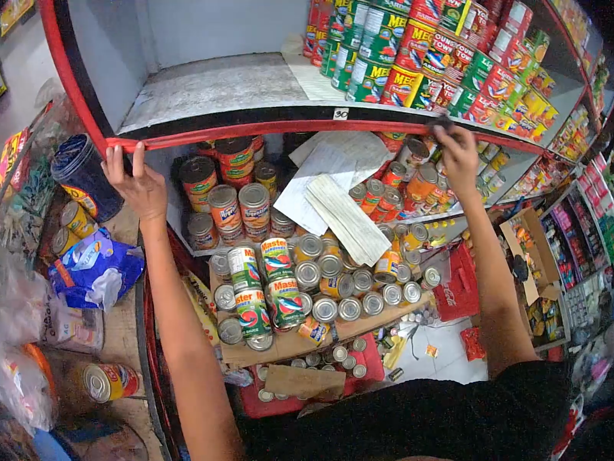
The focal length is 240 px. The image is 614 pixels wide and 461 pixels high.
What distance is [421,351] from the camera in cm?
125.7

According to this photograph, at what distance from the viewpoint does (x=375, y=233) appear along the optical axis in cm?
49.0

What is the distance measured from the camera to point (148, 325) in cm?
28.4

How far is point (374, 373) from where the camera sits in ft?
2.56

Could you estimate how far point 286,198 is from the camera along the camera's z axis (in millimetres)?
507

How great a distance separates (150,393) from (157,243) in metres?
0.23

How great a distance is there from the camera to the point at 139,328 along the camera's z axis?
0.895 ft

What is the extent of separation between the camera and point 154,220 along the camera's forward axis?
0.31 metres

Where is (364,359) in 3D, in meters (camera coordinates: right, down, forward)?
(0.238, 0.511, 0.820)

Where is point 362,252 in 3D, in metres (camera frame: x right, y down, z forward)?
(0.114, 0.045, 0.470)

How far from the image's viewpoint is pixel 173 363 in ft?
0.73

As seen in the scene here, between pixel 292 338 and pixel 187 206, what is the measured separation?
15.68 inches

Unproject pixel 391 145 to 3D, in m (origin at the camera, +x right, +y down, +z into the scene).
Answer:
(0.220, -0.217, 0.556)

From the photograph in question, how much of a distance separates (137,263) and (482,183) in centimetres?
116.0

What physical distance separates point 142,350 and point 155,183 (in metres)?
0.26

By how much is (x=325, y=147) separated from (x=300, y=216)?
0.17 metres

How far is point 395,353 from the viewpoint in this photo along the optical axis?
4.107ft
